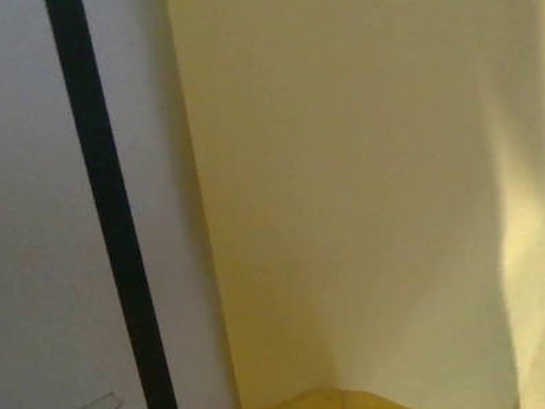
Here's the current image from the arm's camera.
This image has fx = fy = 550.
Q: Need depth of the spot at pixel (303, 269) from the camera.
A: 8.6 cm
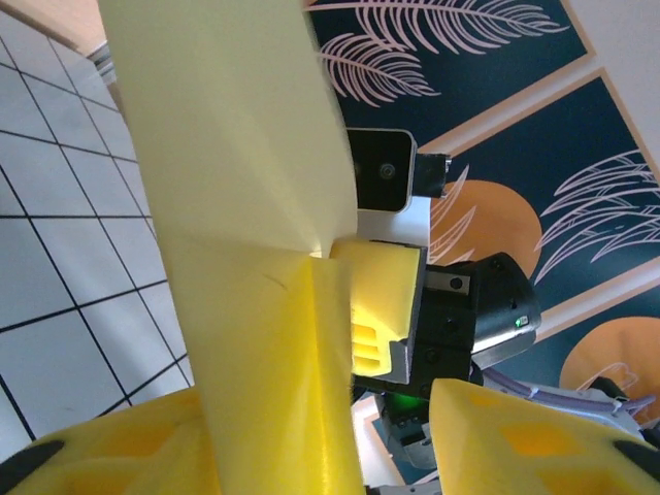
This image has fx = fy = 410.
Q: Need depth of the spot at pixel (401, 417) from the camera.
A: 27.7 cm
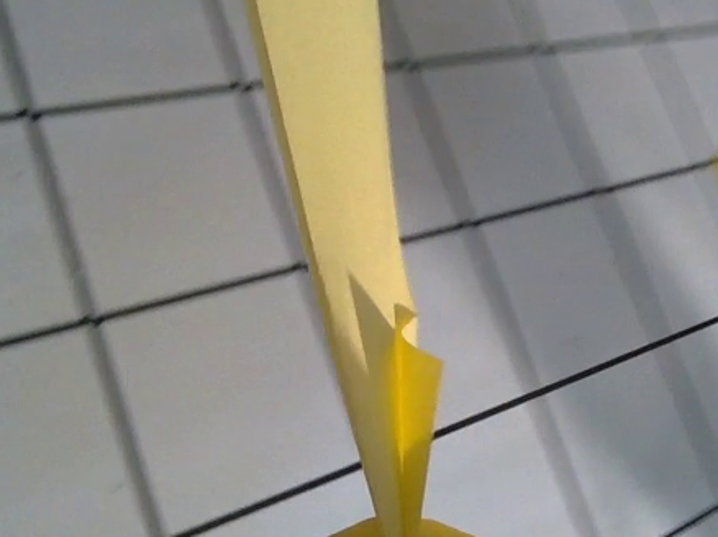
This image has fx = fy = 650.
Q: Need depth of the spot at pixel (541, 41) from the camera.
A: 42.4 cm
